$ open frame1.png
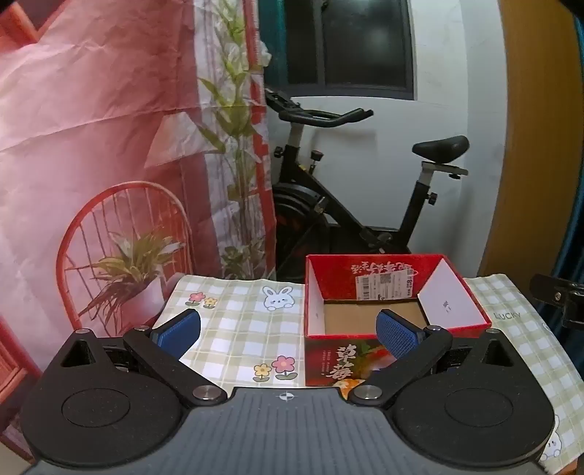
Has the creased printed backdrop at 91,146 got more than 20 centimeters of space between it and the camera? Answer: Yes
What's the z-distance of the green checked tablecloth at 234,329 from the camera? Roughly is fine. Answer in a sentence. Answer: Relative to the camera, the green checked tablecloth at 234,329 sits at a depth of 55 centimeters.
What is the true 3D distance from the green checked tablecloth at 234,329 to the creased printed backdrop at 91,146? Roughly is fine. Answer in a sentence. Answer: The segment joining the green checked tablecloth at 234,329 and the creased printed backdrop at 91,146 has a length of 47 centimeters.
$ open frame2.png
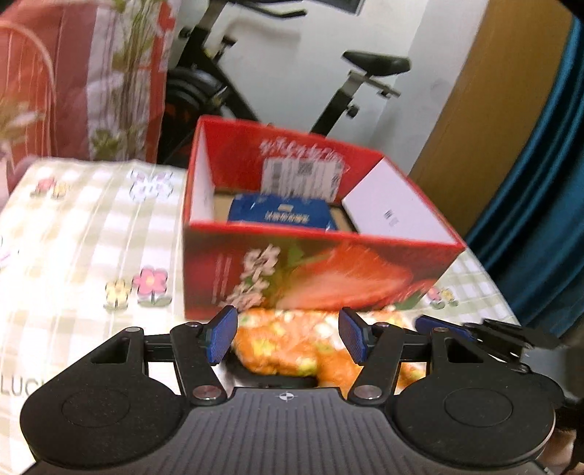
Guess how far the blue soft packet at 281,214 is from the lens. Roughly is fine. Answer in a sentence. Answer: Relative to the camera, the blue soft packet at 281,214 sits at a depth of 37 centimeters.
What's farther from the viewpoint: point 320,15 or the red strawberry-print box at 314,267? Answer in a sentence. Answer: Seen from the camera, of point 320,15 and the red strawberry-print box at 314,267 the further one is point 320,15.
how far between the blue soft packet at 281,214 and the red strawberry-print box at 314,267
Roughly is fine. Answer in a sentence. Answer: In the real scene, the blue soft packet at 281,214 and the red strawberry-print box at 314,267 are separated by 15 centimeters, point to point.
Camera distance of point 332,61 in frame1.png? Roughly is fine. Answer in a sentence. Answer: The range from the camera to point 332,61 in frame1.png is 123 centimeters.
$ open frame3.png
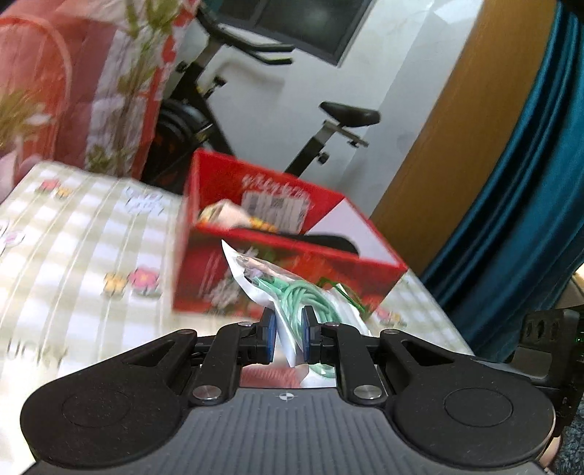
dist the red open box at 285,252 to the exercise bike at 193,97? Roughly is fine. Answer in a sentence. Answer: The actual distance between the red open box at 285,252 and the exercise bike at 193,97 is close to 95 centimeters.
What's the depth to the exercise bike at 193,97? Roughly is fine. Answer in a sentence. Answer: The picture puts the exercise bike at 193,97 at a depth of 93 centimeters.
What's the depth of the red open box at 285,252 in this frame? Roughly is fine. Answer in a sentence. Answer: In this image, the depth of the red open box at 285,252 is roughly 29 centimeters.
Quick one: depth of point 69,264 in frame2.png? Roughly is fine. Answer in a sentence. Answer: From the lens, point 69,264 in frame2.png is about 25 centimeters away.
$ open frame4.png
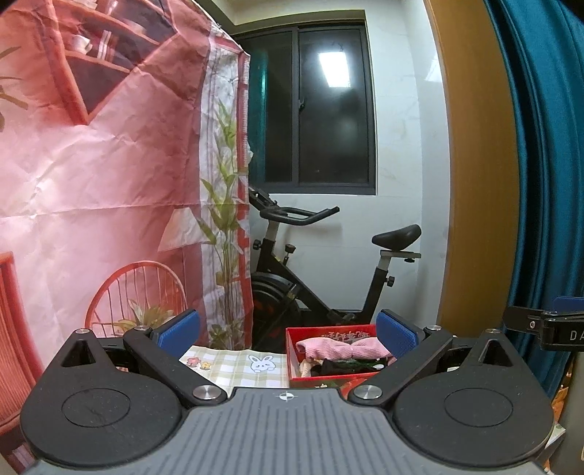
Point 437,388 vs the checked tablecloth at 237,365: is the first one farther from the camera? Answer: No
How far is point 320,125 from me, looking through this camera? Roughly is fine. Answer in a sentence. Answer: Measured from the camera, point 320,125 is 162 centimeters away.
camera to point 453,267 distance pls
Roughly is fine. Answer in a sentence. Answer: In camera coordinates, point 453,267 has a depth of 87 centimeters.
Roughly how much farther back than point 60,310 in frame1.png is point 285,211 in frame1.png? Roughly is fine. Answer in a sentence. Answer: The distance from the camera to point 285,211 in frame1.png exceeds that to point 60,310 in frame1.png by 90 centimeters.
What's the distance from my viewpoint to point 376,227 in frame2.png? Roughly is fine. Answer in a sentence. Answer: Relative to the camera, point 376,227 in frame2.png sits at a depth of 40 centimeters.
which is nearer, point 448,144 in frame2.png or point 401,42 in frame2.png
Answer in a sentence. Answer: Between point 448,144 in frame2.png and point 401,42 in frame2.png, the one that comes first in depth is point 448,144 in frame2.png.
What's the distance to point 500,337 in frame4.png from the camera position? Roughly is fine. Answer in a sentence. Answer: As far as I can tell, point 500,337 in frame4.png is 7 centimeters from the camera.
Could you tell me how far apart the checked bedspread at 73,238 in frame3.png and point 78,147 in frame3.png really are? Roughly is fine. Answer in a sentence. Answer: Taking depth into account, the checked bedspread at 73,238 in frame3.png and point 78,147 in frame3.png are 38 centimeters apart.
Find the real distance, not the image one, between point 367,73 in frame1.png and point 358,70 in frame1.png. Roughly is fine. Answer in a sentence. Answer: The Euclidean distance from point 367,73 in frame1.png to point 358,70 in frame1.png measures 5 centimeters.
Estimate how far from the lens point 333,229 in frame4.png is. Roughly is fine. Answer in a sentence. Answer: The depth of point 333,229 in frame4.png is 158 centimeters.
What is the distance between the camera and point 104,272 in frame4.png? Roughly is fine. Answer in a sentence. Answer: The range from the camera to point 104,272 in frame4.png is 52 centimeters.
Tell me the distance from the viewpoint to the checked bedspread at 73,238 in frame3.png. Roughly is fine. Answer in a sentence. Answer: The picture puts the checked bedspread at 73,238 in frame3.png at a depth of 30 centimeters.
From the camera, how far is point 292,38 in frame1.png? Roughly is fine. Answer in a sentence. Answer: Looking through the camera, point 292,38 in frame1.png is about 127 centimeters away.
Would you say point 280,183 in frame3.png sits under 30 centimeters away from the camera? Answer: No
